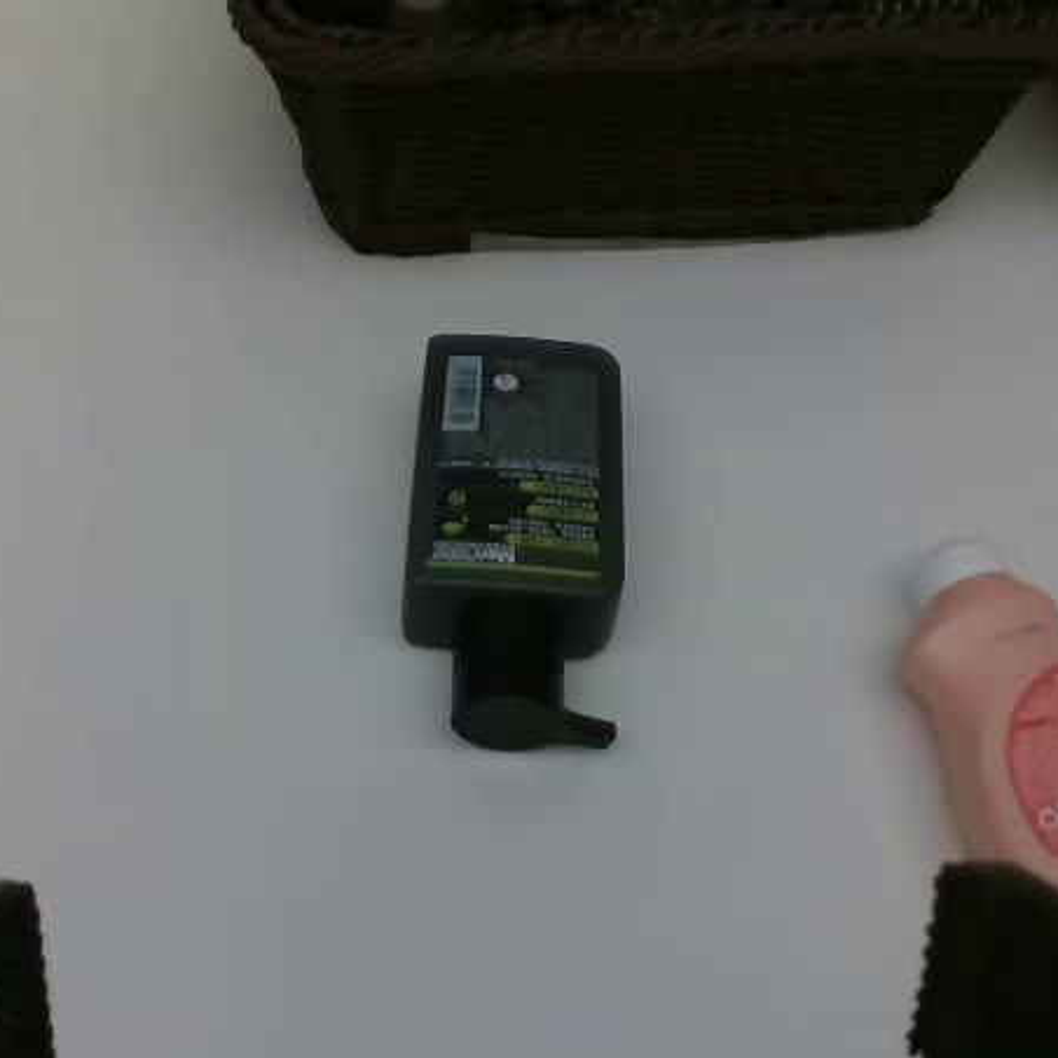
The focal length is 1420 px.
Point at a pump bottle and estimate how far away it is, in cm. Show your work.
Location: (516, 502)
Edge pixels: (408, 537), (623, 550)
Apparent size = √((623 - 408)² + (550 - 537)²) = 215 px
Real size ≈ 6.3 cm
Depth = focal length · real size / apparent size = 1420 · 6.3 / 215 = 41.6 cm
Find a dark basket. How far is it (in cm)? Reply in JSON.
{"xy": [668, 153], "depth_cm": 49.4}
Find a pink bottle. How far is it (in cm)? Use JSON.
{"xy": [1031, 729], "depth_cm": 38.8}
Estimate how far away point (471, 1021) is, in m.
0.367
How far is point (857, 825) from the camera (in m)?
0.406
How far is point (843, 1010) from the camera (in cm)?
37.5
